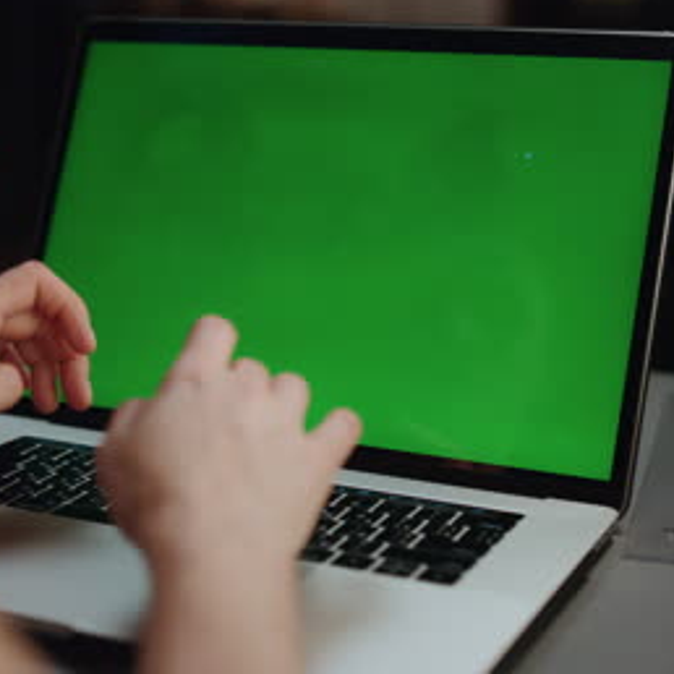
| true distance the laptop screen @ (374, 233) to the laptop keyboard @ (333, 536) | 0.19 meters |
